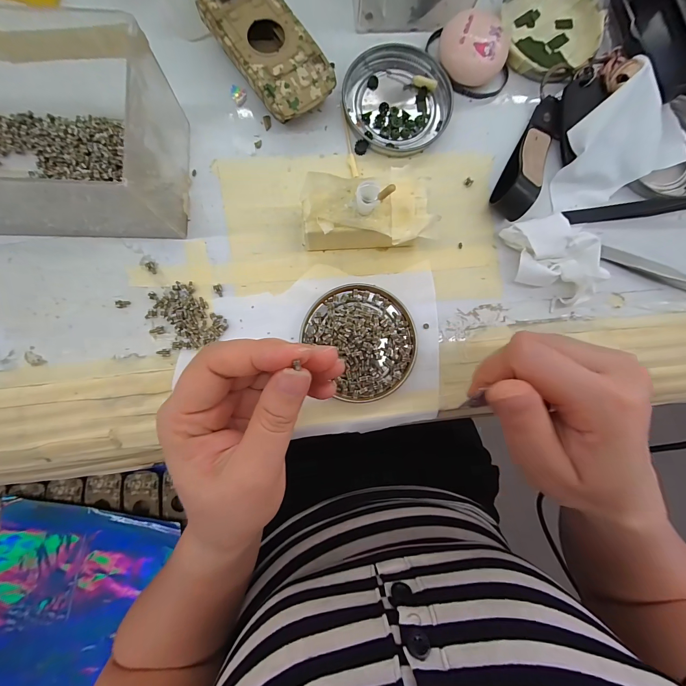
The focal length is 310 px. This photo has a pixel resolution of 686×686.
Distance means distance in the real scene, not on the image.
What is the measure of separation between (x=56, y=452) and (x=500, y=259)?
0.33m

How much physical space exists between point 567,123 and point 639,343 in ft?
0.55

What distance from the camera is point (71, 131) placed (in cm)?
21.2

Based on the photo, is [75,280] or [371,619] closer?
[371,619]

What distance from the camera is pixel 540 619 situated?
168 mm

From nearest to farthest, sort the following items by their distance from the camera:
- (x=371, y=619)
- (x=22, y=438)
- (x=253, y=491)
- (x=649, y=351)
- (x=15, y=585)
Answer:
1. (x=253, y=491)
2. (x=371, y=619)
3. (x=22, y=438)
4. (x=649, y=351)
5. (x=15, y=585)

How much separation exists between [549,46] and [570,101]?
6.1cm

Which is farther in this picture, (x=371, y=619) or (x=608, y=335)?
(x=608, y=335)

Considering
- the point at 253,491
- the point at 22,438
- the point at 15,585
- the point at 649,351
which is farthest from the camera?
the point at 15,585

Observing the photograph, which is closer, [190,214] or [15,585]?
[190,214]

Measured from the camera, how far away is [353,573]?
0.686 feet

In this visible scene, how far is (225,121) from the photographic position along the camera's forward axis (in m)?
0.23

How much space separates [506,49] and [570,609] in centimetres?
36.6

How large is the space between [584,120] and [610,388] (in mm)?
205

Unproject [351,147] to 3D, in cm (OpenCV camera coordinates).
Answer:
(0.7, -14.4, 23.0)

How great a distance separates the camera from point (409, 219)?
0.641 ft

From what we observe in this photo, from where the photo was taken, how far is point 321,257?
0.23 metres

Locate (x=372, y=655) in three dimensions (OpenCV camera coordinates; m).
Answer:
(0.015, 0.163, 0.163)

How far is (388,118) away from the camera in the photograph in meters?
0.23

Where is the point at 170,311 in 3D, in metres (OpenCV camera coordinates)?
(-0.118, -0.021, 0.214)

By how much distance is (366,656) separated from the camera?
16.3 centimetres

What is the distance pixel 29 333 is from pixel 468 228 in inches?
12.47

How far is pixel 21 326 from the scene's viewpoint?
0.21 m
